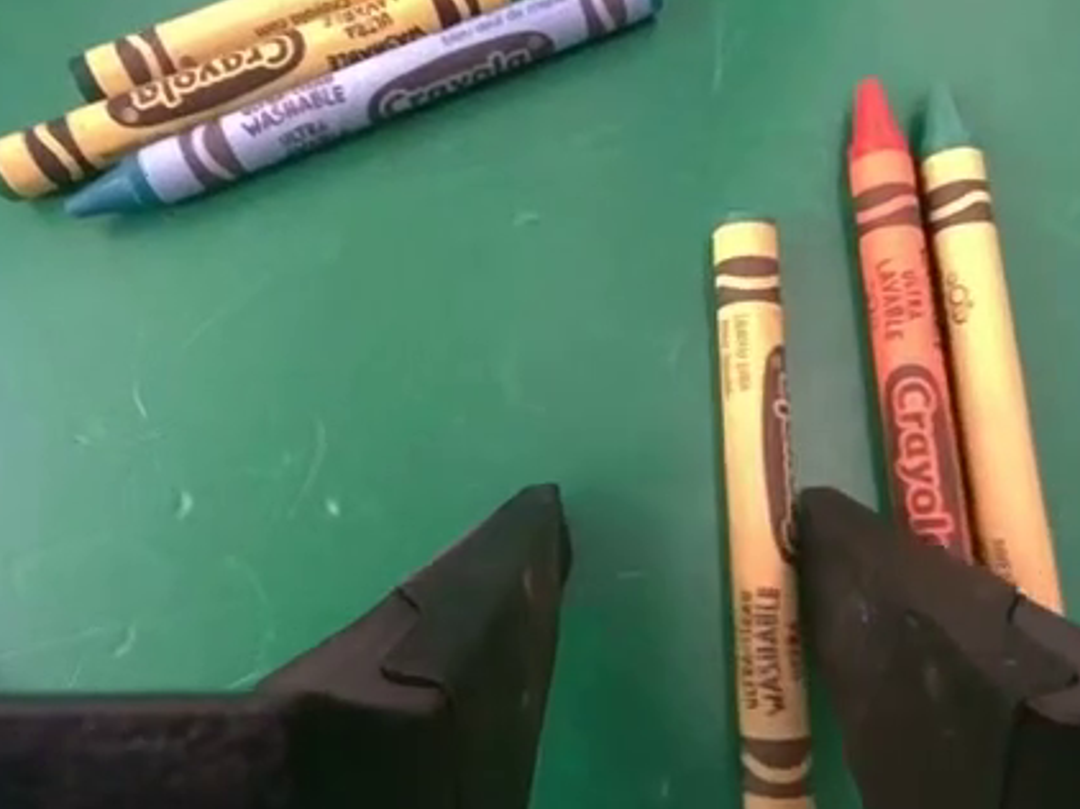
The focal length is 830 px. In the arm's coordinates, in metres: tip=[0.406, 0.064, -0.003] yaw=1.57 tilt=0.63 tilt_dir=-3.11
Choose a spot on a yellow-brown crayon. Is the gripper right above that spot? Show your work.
Yellow-brown crayon: pixel (751, 474)
Where the gripper would land: (679, 524)
Offset right in the picture ≈ 0.009 m
Offset up in the picture ≈ 0.006 m
Picture right, in the arm's axes = (cos(yaw), sin(yaw)) = (cos(1.57), sin(1.57)) = (0.001, 1.000)
Picture up, in the arm's axes = (-sin(yaw), cos(yaw)) = (-1.000, 0.001)
Move = offset right * picture right + offset up * picture up = 0.009 * (0.001, 1.000) + 0.006 * (-1.000, 0.001) = (-0.006, 0.009) m
New position = tip + move = (0.406, 0.064) + (-0.006, 0.009) = (0.400, 0.073) m
Distance to move = sqrt((-0.006)^2 + 0.009^2) = 0.011 m
Lined up (within 0.02 m)? 0.011 < 0.02, so yes
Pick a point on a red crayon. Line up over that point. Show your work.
Red crayon: pixel (902, 346)
Where the gripper would land: (679, 524)
Offset right in the picture ≈ 0.029 m
Offset up in the picture ≈ 0.022 m
Picture right, in the arm's axes = (cos(yaw), sin(yaw)) = (cos(1.57), sin(1.57)) = (0.001, 1.000)
Picture up, in the arm's axes = (-sin(yaw), cos(yaw)) = (-1.000, 0.001)
Move = offset right * picture right + offset up * picture up = 0.029 * (0.001, 1.000) + 0.022 * (-1.000, 0.001) = (-0.022, 0.029) m
New position = tip + move = (0.406, 0.064) + (-0.022, 0.029) = (0.384, 0.093) m
Distance to move = sqrt((-0.022)^2 + 0.029^2) = 0.036 m
Already lined up (within 0.02 m)? 0.036 >= 0.02, so no
